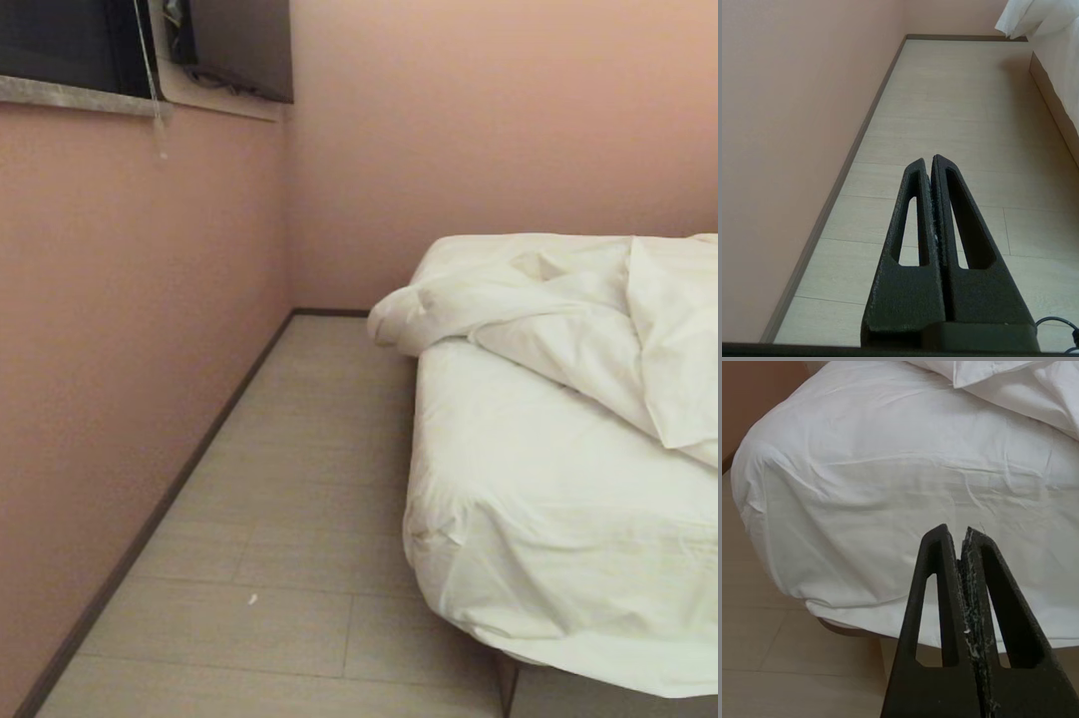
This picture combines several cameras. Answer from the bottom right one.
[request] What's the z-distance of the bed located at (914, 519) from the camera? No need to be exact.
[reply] Around 0.51 m.
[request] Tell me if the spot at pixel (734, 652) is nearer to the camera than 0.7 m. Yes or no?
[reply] No
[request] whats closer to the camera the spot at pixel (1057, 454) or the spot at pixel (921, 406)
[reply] That's the spot at pixel (1057, 454).
